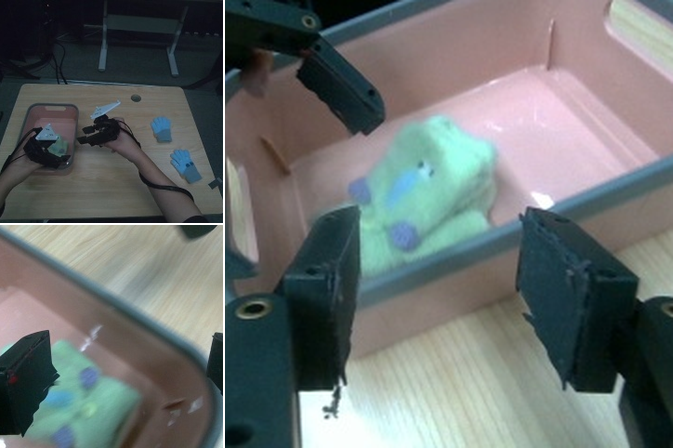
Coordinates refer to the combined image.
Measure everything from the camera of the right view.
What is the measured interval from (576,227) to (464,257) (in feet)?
0.24

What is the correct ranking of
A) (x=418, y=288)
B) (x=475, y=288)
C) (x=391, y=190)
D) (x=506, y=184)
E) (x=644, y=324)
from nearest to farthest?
(x=644, y=324) < (x=418, y=288) < (x=475, y=288) < (x=391, y=190) < (x=506, y=184)

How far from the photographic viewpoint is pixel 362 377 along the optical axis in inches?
8.71

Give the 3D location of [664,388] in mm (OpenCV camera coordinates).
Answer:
(31, 24, 63)

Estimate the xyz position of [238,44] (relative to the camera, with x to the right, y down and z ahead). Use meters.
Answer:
(-0.082, -0.070, 0.149)

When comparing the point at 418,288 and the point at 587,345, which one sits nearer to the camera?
the point at 587,345

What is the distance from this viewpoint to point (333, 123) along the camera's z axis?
0.30 metres

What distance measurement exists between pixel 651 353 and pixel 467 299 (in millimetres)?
149

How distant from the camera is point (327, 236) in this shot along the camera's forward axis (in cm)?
8.5

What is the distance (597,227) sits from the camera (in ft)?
0.66

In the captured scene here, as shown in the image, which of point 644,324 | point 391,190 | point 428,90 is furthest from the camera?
point 428,90

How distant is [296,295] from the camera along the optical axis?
2.72 inches

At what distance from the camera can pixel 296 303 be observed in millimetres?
70

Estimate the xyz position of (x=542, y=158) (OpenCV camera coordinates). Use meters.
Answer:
(0.063, -0.045, 0.289)

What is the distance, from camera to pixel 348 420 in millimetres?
209

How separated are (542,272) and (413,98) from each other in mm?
254

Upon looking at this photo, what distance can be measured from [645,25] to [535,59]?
0.329 ft

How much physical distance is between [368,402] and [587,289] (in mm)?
176

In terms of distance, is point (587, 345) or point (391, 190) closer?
point (587, 345)

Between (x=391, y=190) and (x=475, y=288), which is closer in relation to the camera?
(x=475, y=288)

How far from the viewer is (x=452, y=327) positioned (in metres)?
0.23

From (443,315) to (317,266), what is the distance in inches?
6.16

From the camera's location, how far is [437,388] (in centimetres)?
21.5
